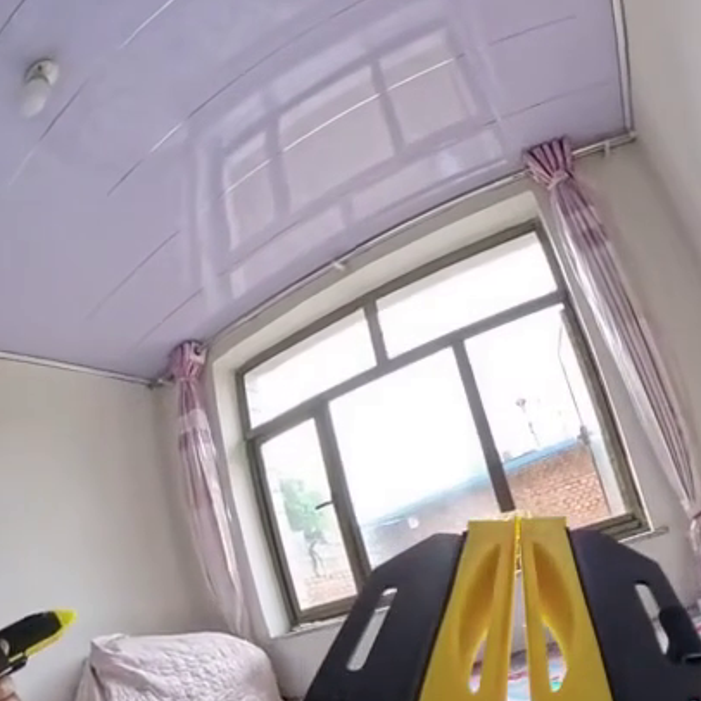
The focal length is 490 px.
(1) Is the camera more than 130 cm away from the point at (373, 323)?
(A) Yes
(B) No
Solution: (A)
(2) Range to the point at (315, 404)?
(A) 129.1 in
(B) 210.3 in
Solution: (A)
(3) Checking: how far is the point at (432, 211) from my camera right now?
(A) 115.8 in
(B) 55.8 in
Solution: (A)
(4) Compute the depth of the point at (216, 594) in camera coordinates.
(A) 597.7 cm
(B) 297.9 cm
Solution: (B)
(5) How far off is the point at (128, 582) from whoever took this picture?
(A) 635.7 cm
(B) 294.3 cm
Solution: (B)
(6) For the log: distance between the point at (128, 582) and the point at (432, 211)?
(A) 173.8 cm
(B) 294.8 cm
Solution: (B)
